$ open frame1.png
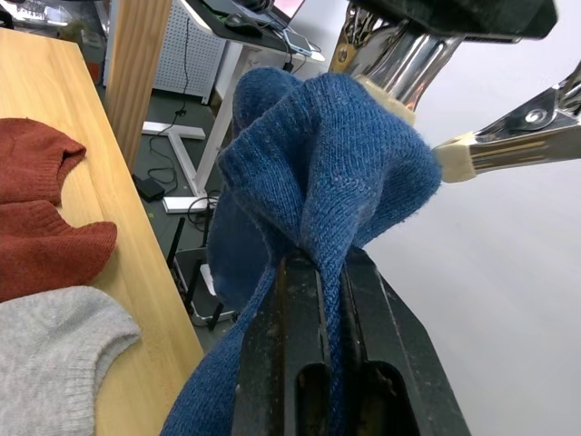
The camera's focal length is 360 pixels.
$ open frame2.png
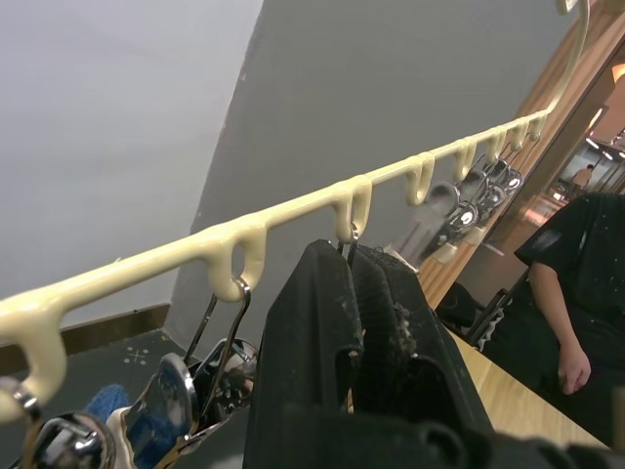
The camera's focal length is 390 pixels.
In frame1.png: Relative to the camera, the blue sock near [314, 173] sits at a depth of 8.4 centimeters.
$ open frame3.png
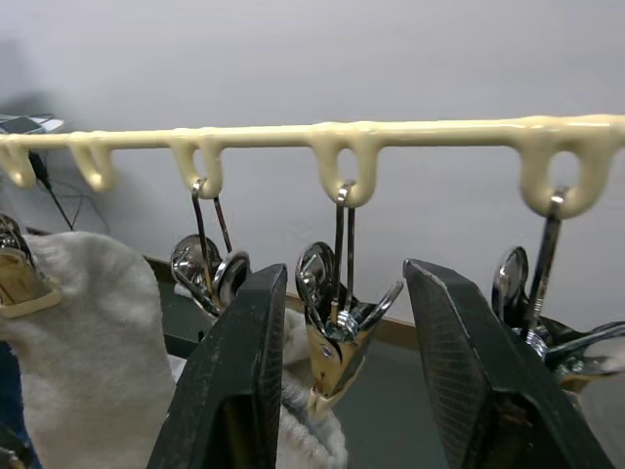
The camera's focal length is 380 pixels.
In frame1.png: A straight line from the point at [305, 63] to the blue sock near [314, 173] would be 114.1 centimeters long.
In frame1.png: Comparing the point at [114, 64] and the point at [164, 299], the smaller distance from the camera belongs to the point at [164, 299].
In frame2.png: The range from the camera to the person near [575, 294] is 104.3 centimeters.
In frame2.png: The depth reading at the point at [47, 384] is 7.1 centimeters.
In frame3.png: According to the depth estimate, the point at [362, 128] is 10.0 centimeters from the camera.
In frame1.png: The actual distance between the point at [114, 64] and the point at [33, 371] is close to 36.2 centimeters.
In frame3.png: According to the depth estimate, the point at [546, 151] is 8.5 centimeters from the camera.
